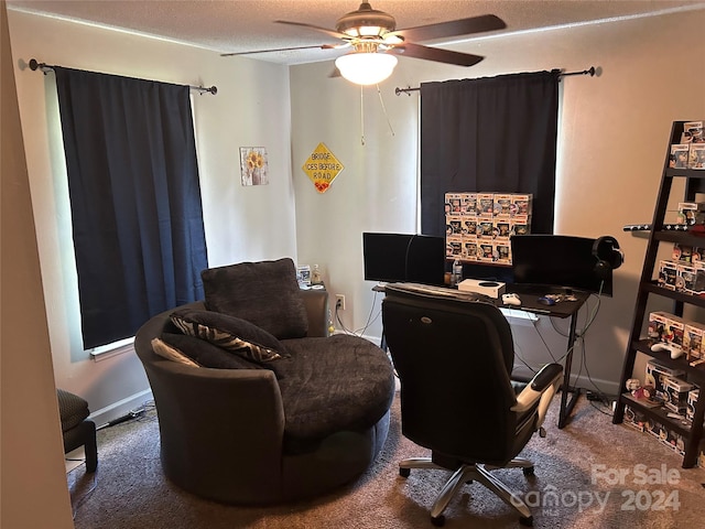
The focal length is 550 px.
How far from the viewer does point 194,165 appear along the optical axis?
3.67m

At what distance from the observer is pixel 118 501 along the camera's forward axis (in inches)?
101

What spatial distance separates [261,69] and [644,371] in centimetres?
341

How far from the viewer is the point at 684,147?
2801mm

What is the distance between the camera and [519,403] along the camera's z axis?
2.13 metres

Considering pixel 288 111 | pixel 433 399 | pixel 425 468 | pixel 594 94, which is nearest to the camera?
pixel 433 399

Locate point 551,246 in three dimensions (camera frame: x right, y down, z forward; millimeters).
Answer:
(1193, -109, 3295)

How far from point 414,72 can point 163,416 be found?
9.20ft

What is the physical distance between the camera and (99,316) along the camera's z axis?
3.18 metres

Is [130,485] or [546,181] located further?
[546,181]

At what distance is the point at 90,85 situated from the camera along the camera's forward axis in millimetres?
3004

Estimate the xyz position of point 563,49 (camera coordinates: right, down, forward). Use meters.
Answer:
(1.29, -1.32, 3.36)

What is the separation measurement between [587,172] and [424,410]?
6.52 feet

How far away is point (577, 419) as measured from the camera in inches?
128

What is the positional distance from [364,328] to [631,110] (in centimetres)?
249

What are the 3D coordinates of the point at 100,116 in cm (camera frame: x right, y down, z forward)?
(-141, -83, 307)

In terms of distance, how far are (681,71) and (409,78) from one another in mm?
1703

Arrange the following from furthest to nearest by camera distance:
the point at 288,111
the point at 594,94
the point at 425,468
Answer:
the point at 288,111
the point at 594,94
the point at 425,468

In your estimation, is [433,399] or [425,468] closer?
[433,399]

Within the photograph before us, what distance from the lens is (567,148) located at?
136 inches

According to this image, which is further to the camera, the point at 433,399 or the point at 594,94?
the point at 594,94

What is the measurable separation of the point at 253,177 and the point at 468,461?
2764 millimetres

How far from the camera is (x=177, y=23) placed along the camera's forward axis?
9.79 ft
